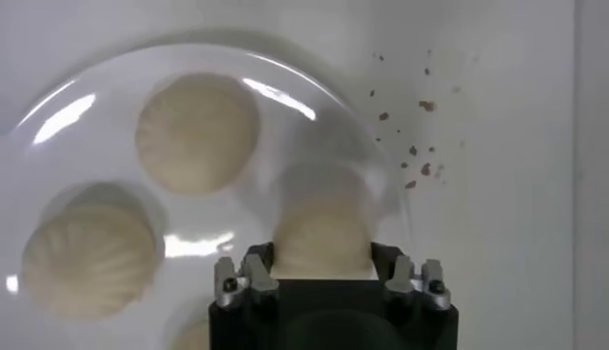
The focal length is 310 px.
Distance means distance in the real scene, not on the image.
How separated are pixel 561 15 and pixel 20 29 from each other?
473 millimetres

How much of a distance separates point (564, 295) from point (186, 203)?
1.232ft

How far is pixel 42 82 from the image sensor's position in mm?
241

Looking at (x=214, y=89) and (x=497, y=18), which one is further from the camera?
(x=497, y=18)

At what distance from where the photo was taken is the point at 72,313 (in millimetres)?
242

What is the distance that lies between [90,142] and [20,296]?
0.422ft

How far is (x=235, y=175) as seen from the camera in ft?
0.856

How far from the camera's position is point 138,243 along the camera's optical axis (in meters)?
0.251

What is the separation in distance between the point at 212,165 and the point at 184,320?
141 mm

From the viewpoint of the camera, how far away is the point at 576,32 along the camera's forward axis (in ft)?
0.989

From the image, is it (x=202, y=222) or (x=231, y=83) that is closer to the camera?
(x=231, y=83)

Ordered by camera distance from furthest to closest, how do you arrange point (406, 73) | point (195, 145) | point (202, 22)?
point (406, 73) > point (202, 22) > point (195, 145)

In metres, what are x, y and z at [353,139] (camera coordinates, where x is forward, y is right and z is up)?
(0.264, 0.038, 0.031)

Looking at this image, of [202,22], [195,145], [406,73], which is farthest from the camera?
[406,73]

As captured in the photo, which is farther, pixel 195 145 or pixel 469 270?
pixel 469 270

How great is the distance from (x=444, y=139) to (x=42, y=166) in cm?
33.6

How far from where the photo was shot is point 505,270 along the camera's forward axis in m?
0.306

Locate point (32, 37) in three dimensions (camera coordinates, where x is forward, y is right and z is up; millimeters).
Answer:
(240, -213, 107)

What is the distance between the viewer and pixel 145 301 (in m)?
0.266

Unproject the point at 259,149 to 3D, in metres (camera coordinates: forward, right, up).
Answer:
(0.266, -0.042, 0.023)

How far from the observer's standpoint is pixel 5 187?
0.830 ft

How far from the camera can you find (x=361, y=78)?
0.911 ft

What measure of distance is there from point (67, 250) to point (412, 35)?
1.117 feet
